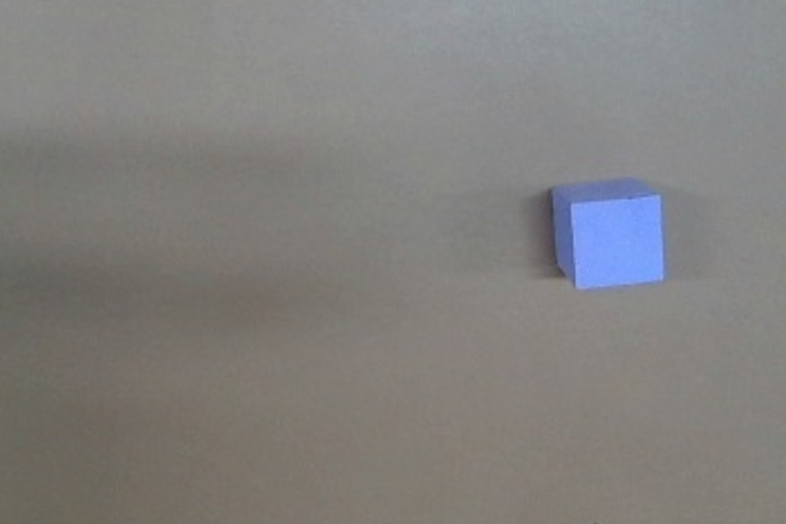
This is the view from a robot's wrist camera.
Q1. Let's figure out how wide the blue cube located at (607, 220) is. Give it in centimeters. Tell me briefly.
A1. About 7.1 centimeters across.

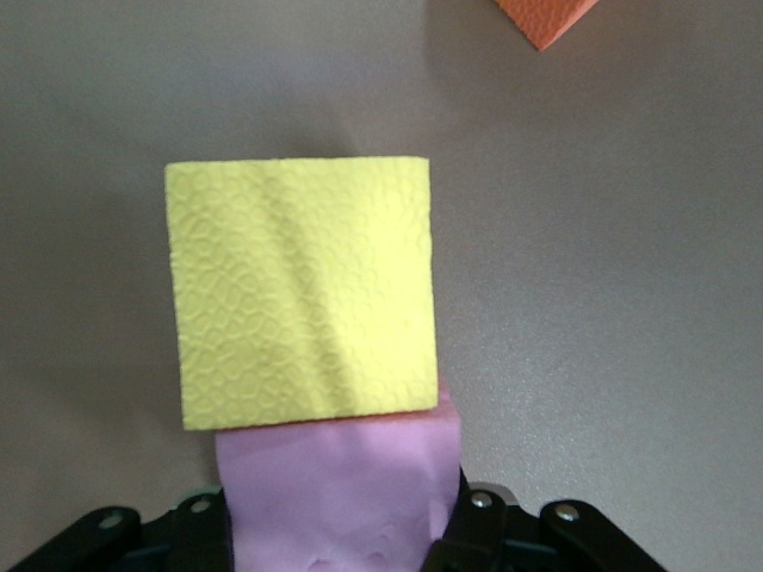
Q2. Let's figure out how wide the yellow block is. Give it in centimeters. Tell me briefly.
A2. About 5.7 centimeters across.

